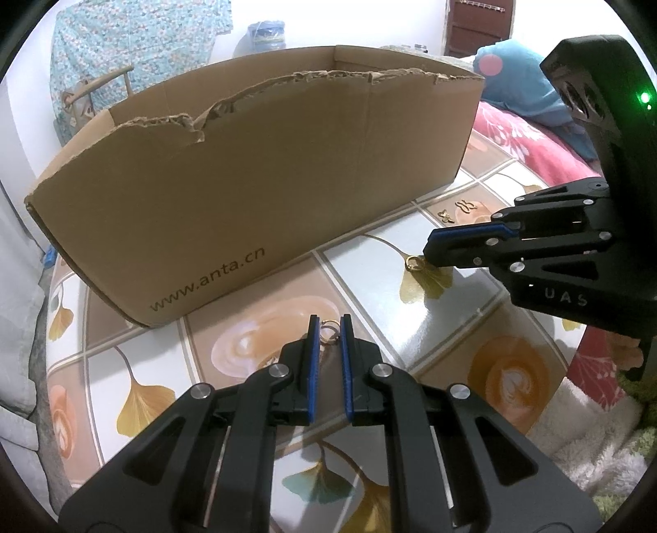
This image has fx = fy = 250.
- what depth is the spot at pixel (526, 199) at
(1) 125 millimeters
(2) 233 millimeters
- 1
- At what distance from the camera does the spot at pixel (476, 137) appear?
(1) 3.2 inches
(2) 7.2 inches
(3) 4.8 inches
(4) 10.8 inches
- 4
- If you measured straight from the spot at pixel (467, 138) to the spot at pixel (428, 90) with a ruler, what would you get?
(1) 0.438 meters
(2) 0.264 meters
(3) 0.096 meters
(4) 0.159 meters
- 3
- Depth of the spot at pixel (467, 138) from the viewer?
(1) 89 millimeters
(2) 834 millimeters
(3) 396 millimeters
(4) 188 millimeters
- 4
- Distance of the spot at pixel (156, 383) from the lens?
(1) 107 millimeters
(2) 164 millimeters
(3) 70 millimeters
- 1
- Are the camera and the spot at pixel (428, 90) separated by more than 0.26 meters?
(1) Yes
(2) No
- 2
